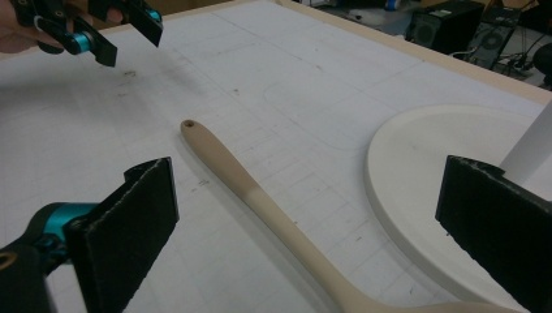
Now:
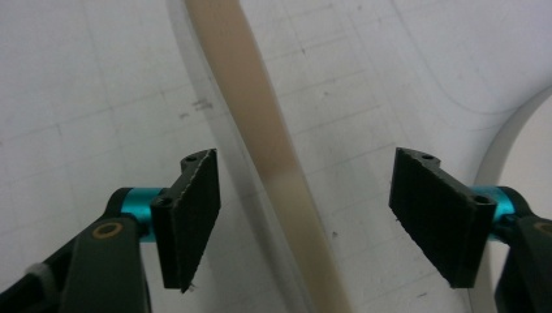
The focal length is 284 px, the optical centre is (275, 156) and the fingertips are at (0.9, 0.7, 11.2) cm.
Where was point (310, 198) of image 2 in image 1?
[275, 205]
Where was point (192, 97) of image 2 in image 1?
[196, 180]
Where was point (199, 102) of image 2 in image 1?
[201, 182]
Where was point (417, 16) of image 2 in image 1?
[305, 121]
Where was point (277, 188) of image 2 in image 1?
[252, 199]
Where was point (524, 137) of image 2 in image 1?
[371, 150]
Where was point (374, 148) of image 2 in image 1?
[303, 177]
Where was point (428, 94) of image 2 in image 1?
[322, 149]
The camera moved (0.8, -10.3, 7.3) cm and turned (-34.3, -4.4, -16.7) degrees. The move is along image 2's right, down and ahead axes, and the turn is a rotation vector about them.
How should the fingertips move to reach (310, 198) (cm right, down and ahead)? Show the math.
Match in image 1: (275, 205)
Lens distortion: small
Without the rotation = (275, 205) rotated by (34.3, 4.4, 16.7) degrees = (310, 30)
Shift in y = 30 - 198 = -168 px
Pixels from centre = 30 - 156 = -126 px
Depth = (focal length * move down - pixels from centre * move ahead) / shift = (284 * (-10.3) - (-126) * 7.3) / (-168) = (-2925.2 - (-919.8)) / (-168) = -2005.4 / (-168) = 11.9 cm
Right of the camera = (x - centre x) * depth / focal length = (310 - 275) * 11.9 / 284 = 1.5 cm
Down from the camera = (y - centre y) * depth / focal length = (198 - 156) * 11.9 / 284 = 1.8 cm
From the fingertips = (right, down, depth) - fingertips = (1.5, 1.8, 11.9) - (0.9, 0.7, 11.2) = (0.6, 1.1, 0.7) cm
Between the fingers? maybe
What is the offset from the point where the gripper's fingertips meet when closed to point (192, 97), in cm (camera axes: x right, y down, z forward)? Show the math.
Match in image 1: (196, 180)
Lens distortion: small
Without the rotation = (196, 180) rotated by (34.3, 4.4, 16.7) degrees = (232, -27)
Shift in y = -27 - 97 = -124 px
Pixels from centre = -27 - 156 = -183 px
Depth = (focal length * move down - pixels from centre * move ahead) / shift = (284 * (-10.3) - (-183) * 7.3) / (-124) = (-2925.2 - (-1335.9)) / (-124) = -1589.3 / (-124) = 12.8 cm
Right of the camera = (x - centre x) * depth / focal length = (192 - 275) * 12.8 / 284 = -3.7 cm
Down from the camera = (y - centre y) * depth / focal length = (97 - 156) * 12.8 / 284 = -2.7 cm
From the fingertips = (right, down, depth) - fingertips = (-3.7, -2.7, 12.8) - (0.9, 0.7, 11.2) = (-4.6, -3.4, 1.6) cm
Between the fingers? no
